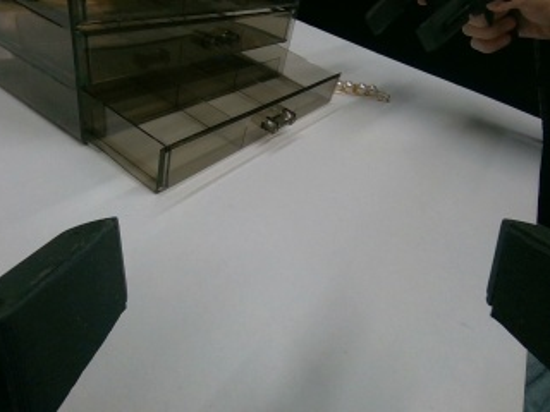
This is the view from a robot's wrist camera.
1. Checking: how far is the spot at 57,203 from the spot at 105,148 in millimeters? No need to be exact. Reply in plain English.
My estimate is 52mm.
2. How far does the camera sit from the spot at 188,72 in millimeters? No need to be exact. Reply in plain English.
Roughly 282mm.
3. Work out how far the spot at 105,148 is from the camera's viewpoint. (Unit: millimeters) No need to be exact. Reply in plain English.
231mm from the camera.
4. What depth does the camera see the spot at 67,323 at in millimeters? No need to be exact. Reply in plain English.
Maybe 64mm.
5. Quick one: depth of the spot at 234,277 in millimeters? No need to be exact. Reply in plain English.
That's 182mm.
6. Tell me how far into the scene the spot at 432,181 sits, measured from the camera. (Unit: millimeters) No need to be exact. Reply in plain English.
308mm from the camera.
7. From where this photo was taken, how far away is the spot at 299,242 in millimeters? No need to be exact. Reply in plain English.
I'd say 213mm.
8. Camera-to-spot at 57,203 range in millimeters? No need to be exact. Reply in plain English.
193mm or so.
